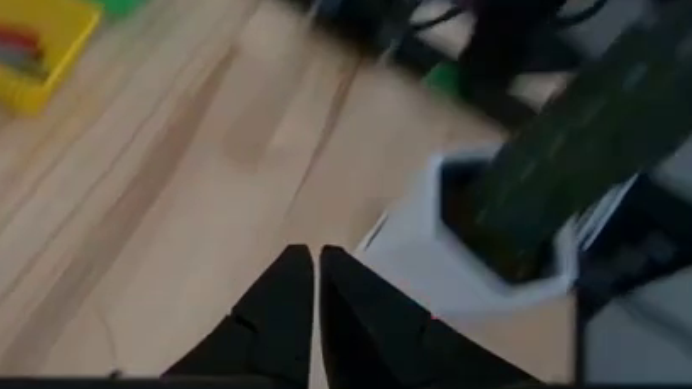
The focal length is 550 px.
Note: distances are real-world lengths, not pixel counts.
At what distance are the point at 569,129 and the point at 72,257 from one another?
1.214 ft

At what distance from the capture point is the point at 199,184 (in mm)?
503

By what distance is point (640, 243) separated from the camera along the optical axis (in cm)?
81.4

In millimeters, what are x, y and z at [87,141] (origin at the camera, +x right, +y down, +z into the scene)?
(-234, -47, 469)

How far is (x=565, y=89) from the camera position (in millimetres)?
369

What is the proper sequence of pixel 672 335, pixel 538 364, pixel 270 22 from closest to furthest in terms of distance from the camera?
pixel 538 364, pixel 270 22, pixel 672 335

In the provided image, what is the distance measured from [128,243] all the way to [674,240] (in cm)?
73.2

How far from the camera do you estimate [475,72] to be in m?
0.561

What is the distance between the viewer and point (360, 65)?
2.277 feet

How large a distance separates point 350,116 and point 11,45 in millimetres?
361

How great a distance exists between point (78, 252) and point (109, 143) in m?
0.111

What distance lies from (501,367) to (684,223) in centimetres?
87.4

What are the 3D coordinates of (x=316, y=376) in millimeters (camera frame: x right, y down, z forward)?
(-26, 153, 466)

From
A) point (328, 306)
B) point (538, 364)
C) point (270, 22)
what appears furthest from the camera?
point (270, 22)

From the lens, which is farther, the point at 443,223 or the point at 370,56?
the point at 370,56

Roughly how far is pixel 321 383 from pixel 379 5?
0.451 m

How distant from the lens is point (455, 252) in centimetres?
42.2

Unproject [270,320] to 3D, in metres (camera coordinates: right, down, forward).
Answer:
(-0.010, 0.017, 0.073)

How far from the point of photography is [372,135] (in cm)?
64.3

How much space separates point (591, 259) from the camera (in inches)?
28.45

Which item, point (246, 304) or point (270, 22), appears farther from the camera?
point (270, 22)

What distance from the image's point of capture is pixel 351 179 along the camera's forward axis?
23.41 inches

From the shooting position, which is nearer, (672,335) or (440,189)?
(440,189)
